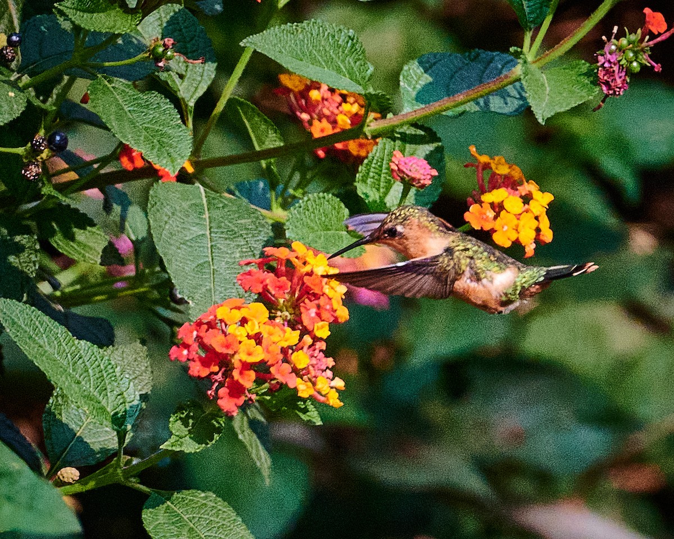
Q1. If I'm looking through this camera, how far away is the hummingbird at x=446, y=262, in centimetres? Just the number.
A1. 36.1

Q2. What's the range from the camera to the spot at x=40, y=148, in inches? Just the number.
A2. 12.5

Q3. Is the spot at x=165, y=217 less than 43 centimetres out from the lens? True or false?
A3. true

